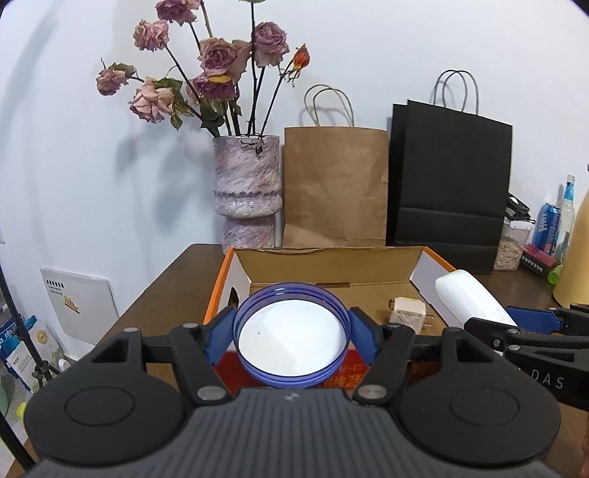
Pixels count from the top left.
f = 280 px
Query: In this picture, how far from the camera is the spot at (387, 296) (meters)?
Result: 0.422
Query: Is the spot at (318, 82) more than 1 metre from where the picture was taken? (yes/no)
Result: no
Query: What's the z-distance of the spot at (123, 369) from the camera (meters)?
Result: 0.060
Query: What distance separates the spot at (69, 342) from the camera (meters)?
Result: 0.884
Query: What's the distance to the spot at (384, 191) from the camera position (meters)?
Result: 0.506
